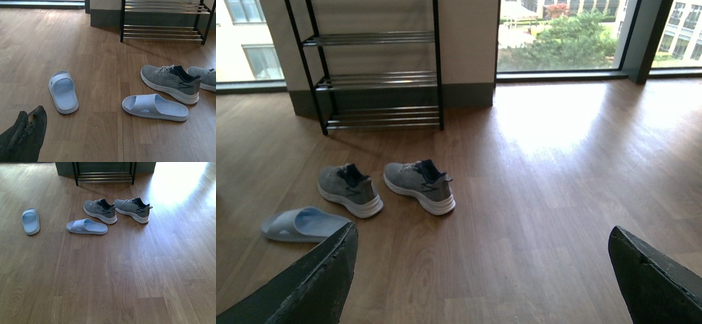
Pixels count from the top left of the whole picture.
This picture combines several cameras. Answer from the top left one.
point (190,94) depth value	0.799 m
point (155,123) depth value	0.731 m
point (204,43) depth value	1.209 m
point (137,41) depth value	1.223 m
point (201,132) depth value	0.703 m
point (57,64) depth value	1.023 m
